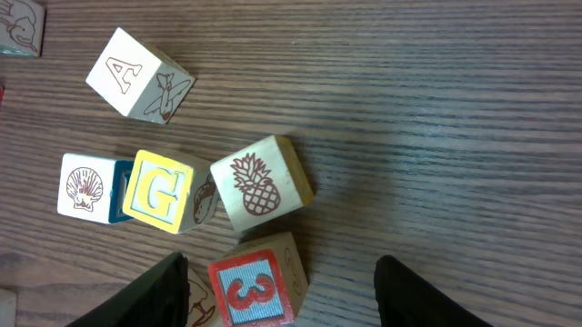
- Out of the white cube seen at (136, 77) and the yellow cube seen at (170, 200), which is closer to where the gripper's fingertips are?
- The yellow cube.
- With the white cube seen at (136, 77) as the goal, is the required motion of the cream pineapple cube seen at (264, 187) to the left or to the right in the image?
- Left.
- Direction in the image for moving the white cube seen at (136, 77) to the cream pineapple cube seen at (264, 187)? Answer up or down.
- Down.
